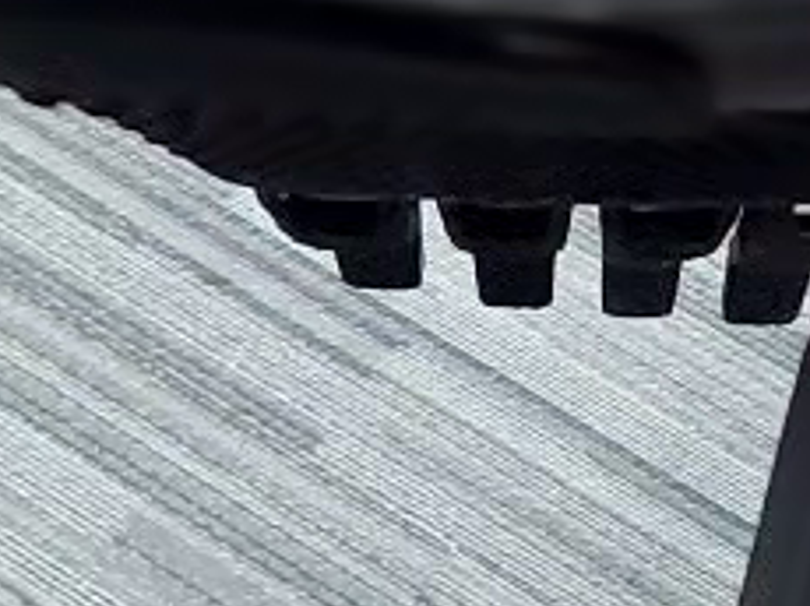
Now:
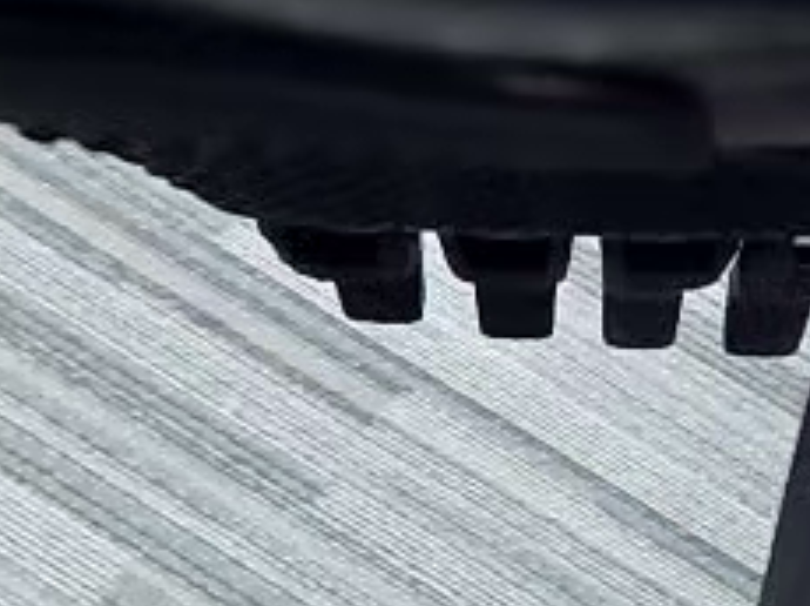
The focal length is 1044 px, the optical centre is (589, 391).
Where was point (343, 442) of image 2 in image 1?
[342, 393]
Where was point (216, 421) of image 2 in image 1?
[222, 373]
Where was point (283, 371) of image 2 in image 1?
[286, 327]
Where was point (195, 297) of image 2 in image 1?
[205, 257]
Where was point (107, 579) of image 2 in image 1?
[117, 519]
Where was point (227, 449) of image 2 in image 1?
[232, 399]
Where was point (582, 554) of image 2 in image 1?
[571, 501]
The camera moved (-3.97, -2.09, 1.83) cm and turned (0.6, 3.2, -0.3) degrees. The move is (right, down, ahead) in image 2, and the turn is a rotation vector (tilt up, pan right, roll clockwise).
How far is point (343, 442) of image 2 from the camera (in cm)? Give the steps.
In image 1: (342, 393)
Lens distortion: small
Corrected for the turn = (342, 393) rotated by (-0.6, -3.2, 0.3) degrees = (279, 403)
Disparity in x = 279 - 343 = -64 px
Pixels from centre = 279 - 589 = -310 px
Depth = (focal length * move right - pixels from centre * move ahead) / disparity = (1044 * (-3.97) - (-310) * 1.83) / (-64) = (-4144.68 - (-567.3)) / (-64) = -3577.38 / (-64) = 55.9 cm
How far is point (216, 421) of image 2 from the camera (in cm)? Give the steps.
In image 1: (222, 373)
Lens distortion: small
Corrected for the turn = (222, 373) rotated by (-0.6, -3.2, 0.3) degrees = (155, 382)
Disparity in x = 155 - 216 = -61 px
Pixels from centre = 155 - 589 = -434 px
Depth = (focal length * move right - pixels from centre * move ahead) / disparity = (1044 * (-3.97) - (-434) * 1.83) / (-61) = (-4144.68 - (-794.22)) / (-61) = -3350.46 / (-61) = 54.9 cm
